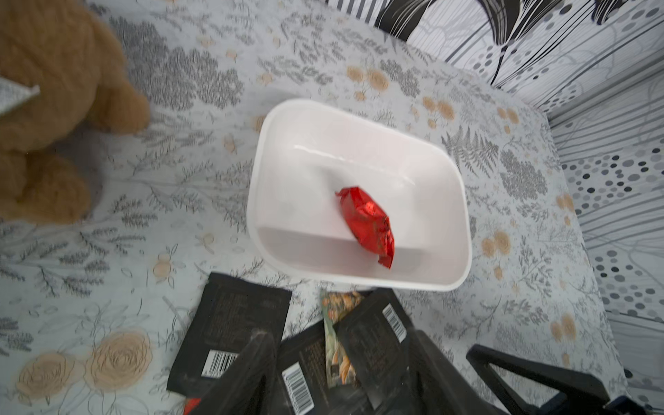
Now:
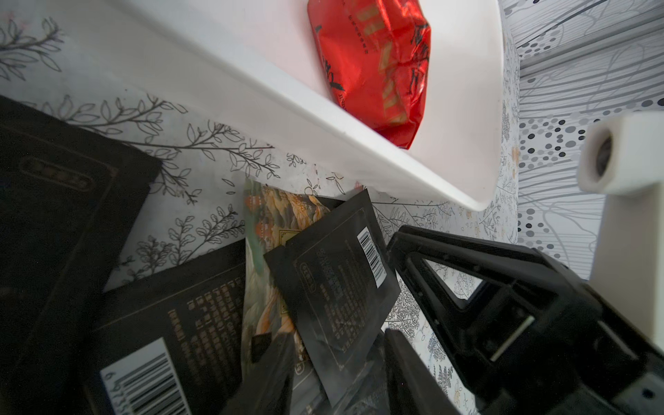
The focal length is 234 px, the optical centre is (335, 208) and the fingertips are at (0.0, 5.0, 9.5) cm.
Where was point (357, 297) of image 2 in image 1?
[384, 347]
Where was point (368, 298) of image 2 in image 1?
[392, 348]
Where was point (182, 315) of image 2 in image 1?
[303, 354]
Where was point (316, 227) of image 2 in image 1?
[357, 309]
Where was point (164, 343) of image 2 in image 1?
[299, 364]
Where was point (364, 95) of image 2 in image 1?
[369, 242]
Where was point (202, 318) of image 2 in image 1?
[310, 355]
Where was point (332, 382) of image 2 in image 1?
[373, 395]
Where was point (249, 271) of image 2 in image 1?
[326, 334]
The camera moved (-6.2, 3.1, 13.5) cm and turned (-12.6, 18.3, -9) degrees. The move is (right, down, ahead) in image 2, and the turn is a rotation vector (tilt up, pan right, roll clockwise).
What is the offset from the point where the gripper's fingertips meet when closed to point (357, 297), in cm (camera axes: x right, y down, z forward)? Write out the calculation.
In image 1: (384, 347)
Lens distortion: small
Without the rotation = (384, 347) rotated by (12.6, -18.3, 9) degrees = (291, 284)
Parallax in x = 291 - 357 = -66 px
Pixels from centre = 291 - 335 = -44 px
Depth = (focal length * move right - pixels from centre * move ahead) / parallax = (234 * (-6.2) - (-44) * 13.5) / (-66) = (-1450.8 - (-594)) / (-66) = -856.8 / (-66) = 13.0 cm
Right of the camera ~ 1.2 cm
Down from the camera ~ 4.6 cm
Offset = (right, down, depth) - fingertips = (1.2, 4.6, 13.0) - (0.0, 5.0, 9.5) = (1.2, -0.4, 3.5) cm
Between the fingers? no
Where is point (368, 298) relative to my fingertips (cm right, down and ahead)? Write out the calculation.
In image 1: (392, 348)
Lens distortion: small
Without the rotation = (392, 348) rotated by (12.6, -18.3, 9) degrees = (298, 285)
Parallax in x = 298 - 368 = -70 px
Pixels from centre = 298 - 335 = -37 px
Depth = (focal length * move right - pixels from centre * move ahead) / parallax = (234 * (-6.2) - (-37) * 13.5) / (-70) = (-1450.8 - (-499.5)) / (-70) = -951.3 / (-70) = 13.6 cm
Right of the camera ~ 1.9 cm
Down from the camera ~ 4.9 cm
Offset = (right, down, depth) - fingertips = (1.9, 4.9, 13.6) - (0.0, 5.0, 9.5) = (1.9, -0.1, 4.1) cm
Between the fingers? no
